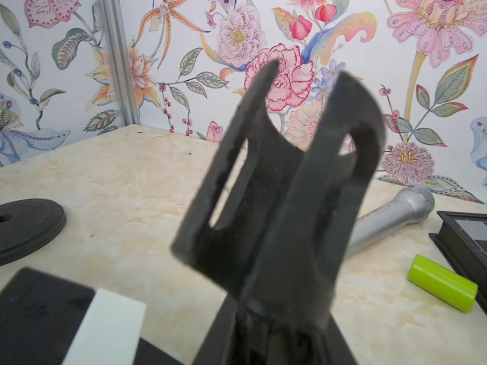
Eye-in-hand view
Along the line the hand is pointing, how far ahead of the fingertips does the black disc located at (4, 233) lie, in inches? ~6.6in
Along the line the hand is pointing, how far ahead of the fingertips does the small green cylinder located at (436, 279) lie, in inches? ~5.2in
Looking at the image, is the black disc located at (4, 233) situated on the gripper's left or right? left
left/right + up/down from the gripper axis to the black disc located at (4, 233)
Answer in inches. 12.5in left, 4.5in down
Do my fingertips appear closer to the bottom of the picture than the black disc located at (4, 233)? yes
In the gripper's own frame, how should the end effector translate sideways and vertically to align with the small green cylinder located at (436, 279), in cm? 17.4cm right, 13.8cm down
